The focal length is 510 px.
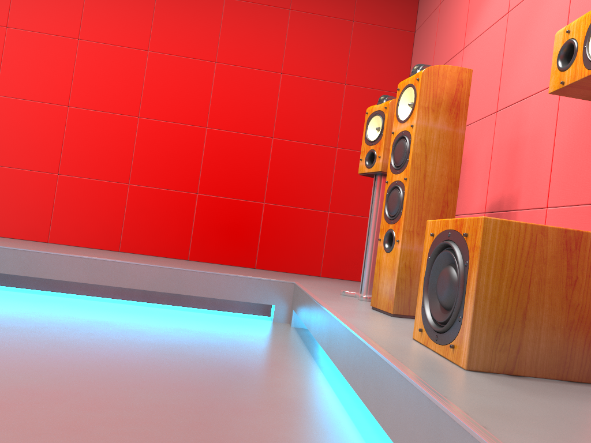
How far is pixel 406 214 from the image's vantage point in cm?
202

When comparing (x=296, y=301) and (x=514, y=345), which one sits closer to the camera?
(x=514, y=345)

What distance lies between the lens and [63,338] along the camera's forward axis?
6.54 feet

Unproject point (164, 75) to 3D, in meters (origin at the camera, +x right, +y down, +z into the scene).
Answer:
(-0.97, -1.08, 3.80)

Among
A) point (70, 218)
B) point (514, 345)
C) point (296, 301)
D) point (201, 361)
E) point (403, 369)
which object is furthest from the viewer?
point (70, 218)

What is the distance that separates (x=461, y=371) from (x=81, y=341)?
1.47 m

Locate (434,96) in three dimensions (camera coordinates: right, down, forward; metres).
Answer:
(0.56, -0.50, 2.06)

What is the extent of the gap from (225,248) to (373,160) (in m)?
1.57

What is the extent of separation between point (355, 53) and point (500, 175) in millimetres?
1989

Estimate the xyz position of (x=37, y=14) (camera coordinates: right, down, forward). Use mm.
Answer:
(-1865, -1498, 3705)

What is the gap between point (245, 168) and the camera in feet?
12.6

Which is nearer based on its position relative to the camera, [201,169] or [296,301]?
[296,301]

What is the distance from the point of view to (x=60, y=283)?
10.2ft

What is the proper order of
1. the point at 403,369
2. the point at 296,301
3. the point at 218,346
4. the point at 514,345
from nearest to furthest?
the point at 403,369 < the point at 514,345 < the point at 218,346 < the point at 296,301

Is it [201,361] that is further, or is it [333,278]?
[333,278]

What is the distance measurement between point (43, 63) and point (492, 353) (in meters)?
3.69

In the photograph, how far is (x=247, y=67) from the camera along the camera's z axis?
387 cm

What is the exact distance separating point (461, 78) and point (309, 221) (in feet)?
6.51

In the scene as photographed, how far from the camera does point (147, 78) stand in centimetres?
378

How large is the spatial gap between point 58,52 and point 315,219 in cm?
224

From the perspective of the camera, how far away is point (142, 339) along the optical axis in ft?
7.09

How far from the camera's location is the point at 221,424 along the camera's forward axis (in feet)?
4.35

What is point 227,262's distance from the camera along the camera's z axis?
12.5 ft
